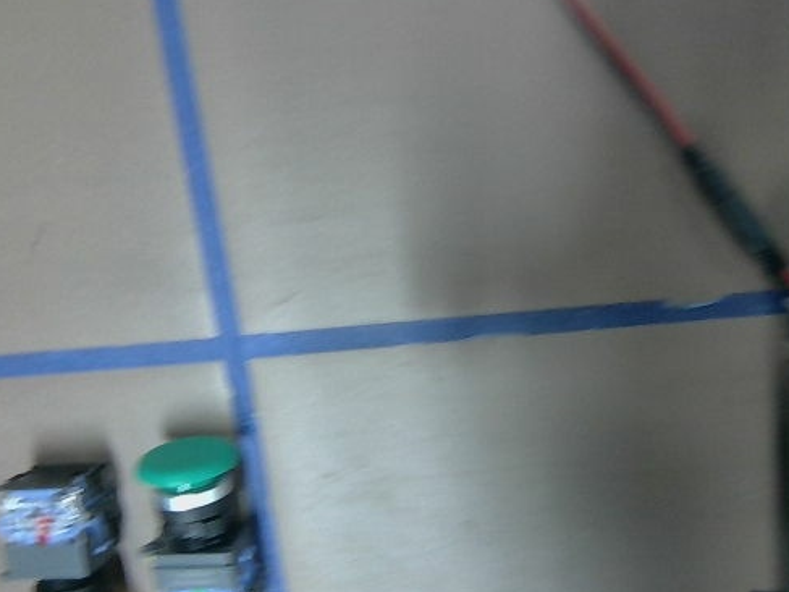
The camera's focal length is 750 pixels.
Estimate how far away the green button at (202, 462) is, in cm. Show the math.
Actual size ≈ 3.7 cm
Edges: (138, 473), (238, 456)
Size in the image = √((238 − 138)² + (473 − 456)²) = 101 px
Distance from the camera = focal length × actual size / size in the image = 750 × 3.7 / 101 = 27.5 cm
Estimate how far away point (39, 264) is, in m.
0.282
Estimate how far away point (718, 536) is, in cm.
29.8
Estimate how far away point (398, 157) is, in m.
0.270
